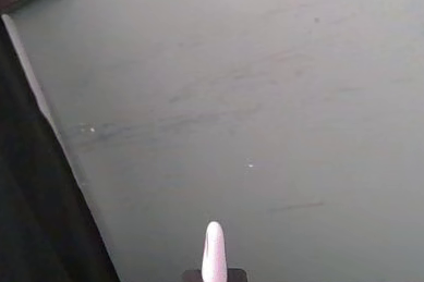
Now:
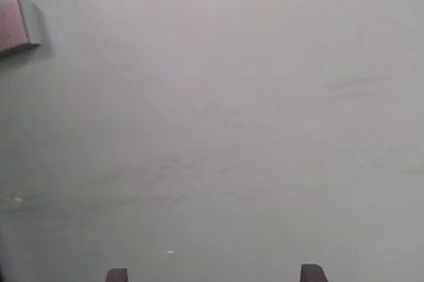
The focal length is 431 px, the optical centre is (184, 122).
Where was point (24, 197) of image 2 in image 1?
[98, 127]
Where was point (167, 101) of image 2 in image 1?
[233, 4]
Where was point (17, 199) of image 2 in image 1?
[92, 130]
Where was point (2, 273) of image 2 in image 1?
[88, 203]
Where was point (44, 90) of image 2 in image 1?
[102, 13]
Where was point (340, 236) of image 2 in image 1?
out of view
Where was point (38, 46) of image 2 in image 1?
out of view
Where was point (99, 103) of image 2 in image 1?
[161, 18]
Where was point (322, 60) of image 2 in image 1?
out of view
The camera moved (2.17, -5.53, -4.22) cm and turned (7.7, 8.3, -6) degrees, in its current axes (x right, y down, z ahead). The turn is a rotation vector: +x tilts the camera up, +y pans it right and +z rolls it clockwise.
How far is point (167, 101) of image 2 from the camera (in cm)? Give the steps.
Match in image 1: (233, 4)
Lens distortion: small
Without the rotation = (233, 4) rotated by (-7.7, -8.3, 6) degrees = (179, 67)
Disparity in y = 67 − 101 = -34 px
Pixels from centre = 67 − 122 = -55 px
Depth = (focal length × move down − pixels from centre × move ahead) ÷ disparity = (431 × (-5.53) − (-55) × (-4.22)) ÷ (-34) = (-2383.43 − 232.1) ÷ (-34) = -2615.53 ÷ (-34) = 76.9 cm
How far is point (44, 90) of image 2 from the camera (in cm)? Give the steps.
Match in image 1: (102, 13)
Lens distortion: small
Without the rotation = (102, 13) rotated by (-7.7, -8.3, 6) degrees = (47, 59)
Disparity in y = 59 − 90 = -31 px
Pixels from centre = 59 − 122 = -63 px
Depth = (focal length × move down − pixels from centre × move ahead) ÷ disparity = (431 × (-5.53) − (-63) × (-4.22)) ÷ (-31) = (-2383.43 − 265.86) ÷ (-31) = -2649.29 ÷ (-31) = 85.5 cm
